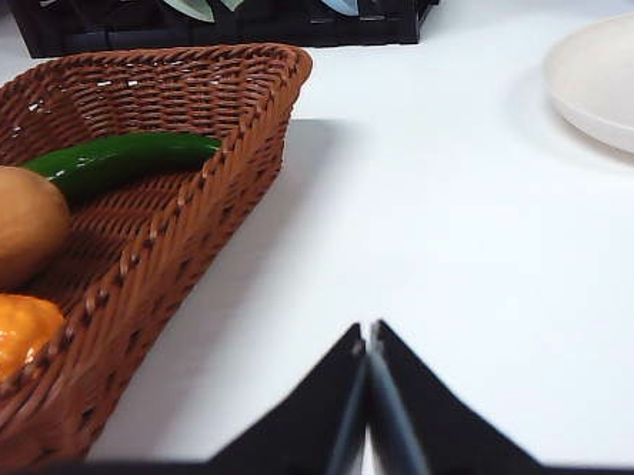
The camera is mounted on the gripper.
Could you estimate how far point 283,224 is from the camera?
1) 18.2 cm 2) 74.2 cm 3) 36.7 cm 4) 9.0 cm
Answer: 3)
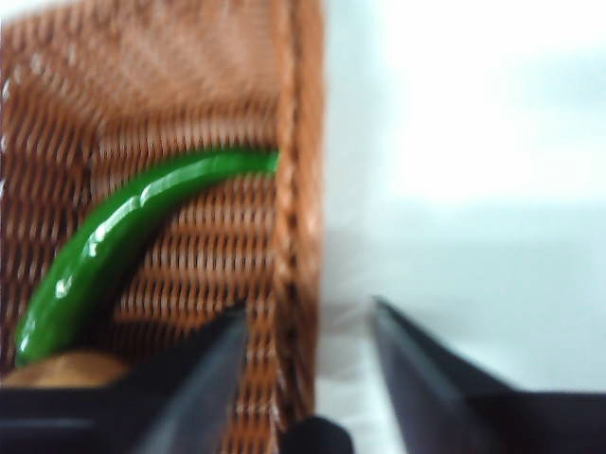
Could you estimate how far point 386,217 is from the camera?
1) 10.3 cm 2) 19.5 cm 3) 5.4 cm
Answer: 2)
